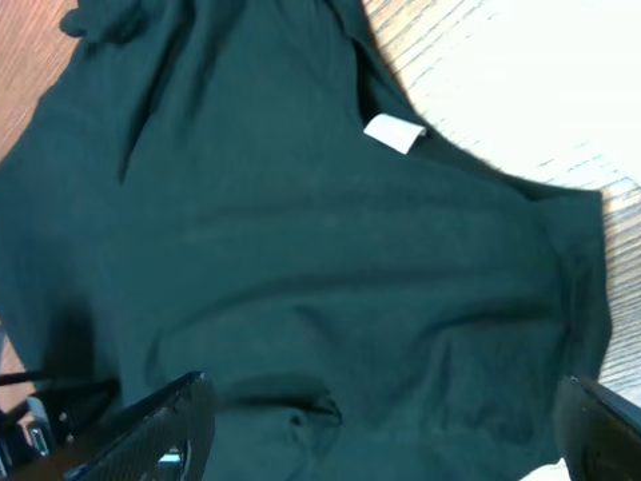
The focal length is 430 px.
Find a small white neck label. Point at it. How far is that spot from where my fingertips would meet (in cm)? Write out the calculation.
Where the fingertips would meet: at (383, 398), depth ≈ 9.5 cm
Small white neck label: at (391, 132), depth ≈ 26.0 cm
Forward = object depth − fingertip depth = 26.0 − 9.5 = 16.5 cm
Right of the fingertips ≈ 0.5 cm
Down from the fingertips ≈ -9.8 cm
Distance = √(forward² + right² + down²) = √(16.5² + 0.5² + (-9.8)²) = 19.2 cm
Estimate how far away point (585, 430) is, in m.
0.082
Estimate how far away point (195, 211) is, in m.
0.342
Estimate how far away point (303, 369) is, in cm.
30.6
